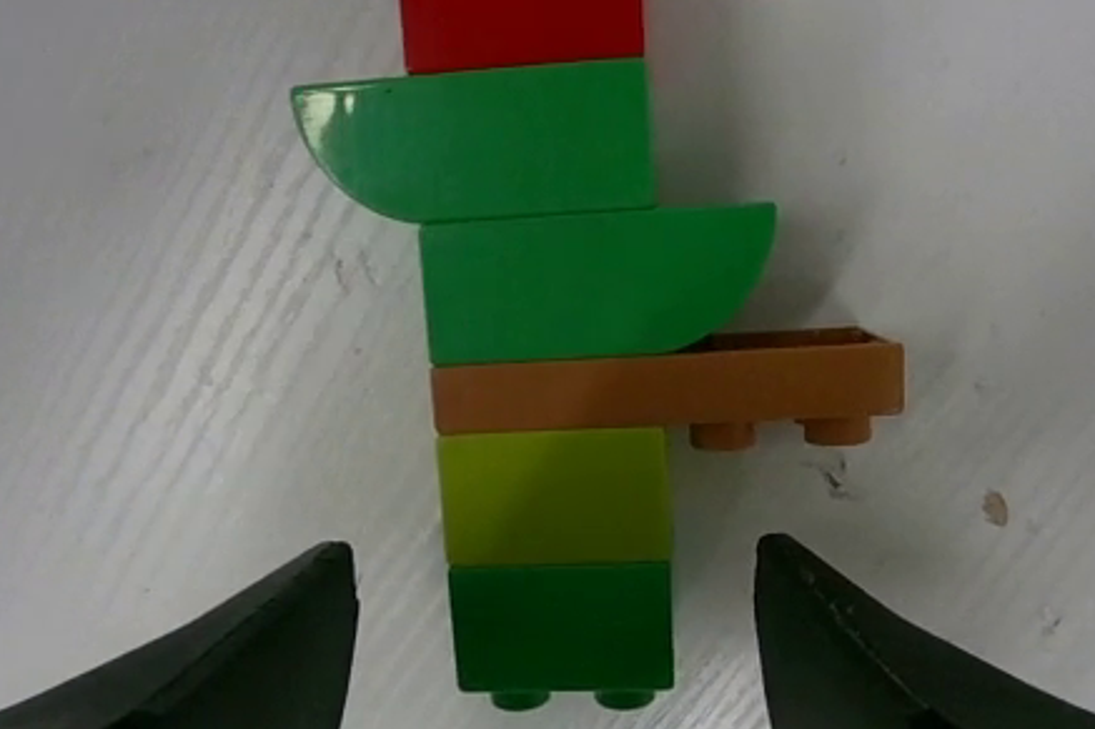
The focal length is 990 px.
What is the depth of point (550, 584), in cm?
14.1
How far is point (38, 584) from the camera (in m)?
0.184
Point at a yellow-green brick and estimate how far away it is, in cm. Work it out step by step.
Location: (524, 497)
Endpoints: (443, 501), (668, 493)
Apparent span = √((668 - 443)² + (501 - 493)²) = 225 px
Actual span ≈ 3.2 cm
Depth = focal length · actual span / apparent span = 990 · 3.2 / 225 = 14.1 cm
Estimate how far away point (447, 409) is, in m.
0.137
